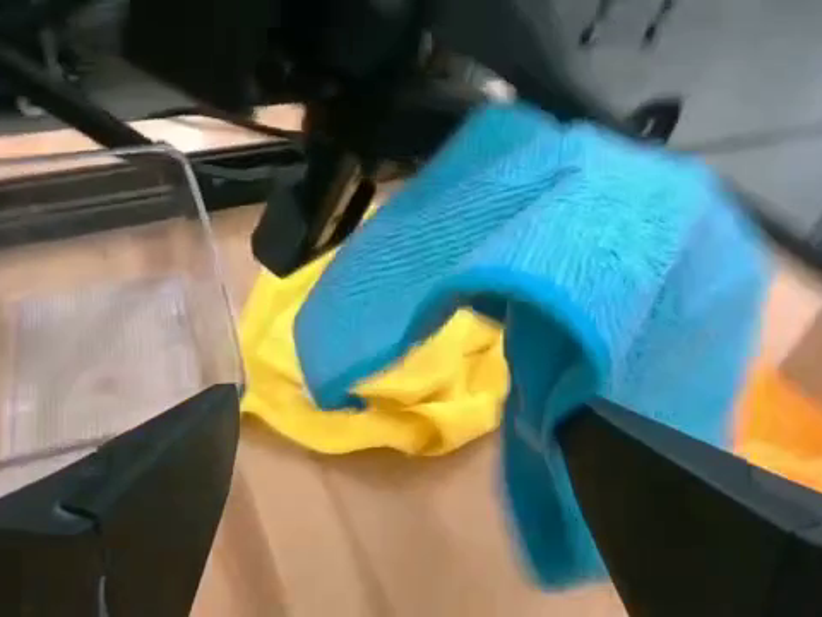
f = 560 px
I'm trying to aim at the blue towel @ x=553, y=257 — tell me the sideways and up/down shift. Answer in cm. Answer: right 2.8 centimeters; up 2.8 centimeters
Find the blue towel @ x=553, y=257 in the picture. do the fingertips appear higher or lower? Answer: lower
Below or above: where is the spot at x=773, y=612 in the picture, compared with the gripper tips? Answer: below
